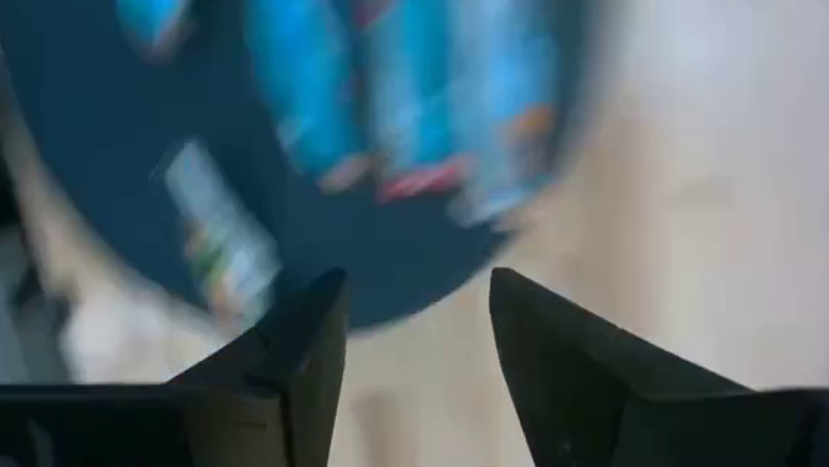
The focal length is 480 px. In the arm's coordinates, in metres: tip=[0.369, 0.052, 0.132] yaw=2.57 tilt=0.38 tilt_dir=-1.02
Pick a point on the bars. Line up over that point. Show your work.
Bars: at (386, 69)
Going straight down, the gripper lands at: (487, 194)
Error right in the picture ≈ -0.050 m
Error up in the picture ≈ 0.057 m
Picture right, in the arm's axes = (cos(yaw), sin(yaw)) = (cos(2.57), sin(2.57)) = (-0.841, 0.541)
Picture up, in the arm's axes = (-sin(yaw), cos(yaw)) = (-0.541, -0.841)
Move = error right × picture right + error up × picture up = -0.050 × (-0.841, 0.541) + 0.057 × (-0.541, -0.841) = (0.011, -0.075) m
Goal = tip + move = (0.369, 0.052) + (0.011, -0.075) = (0.380, -0.023) m
Distance to move = √(0.011² + (-0.075)²) = 0.076 m
Lined up already (within 0.02 m)? 0.076 ≥ 0.02, so no
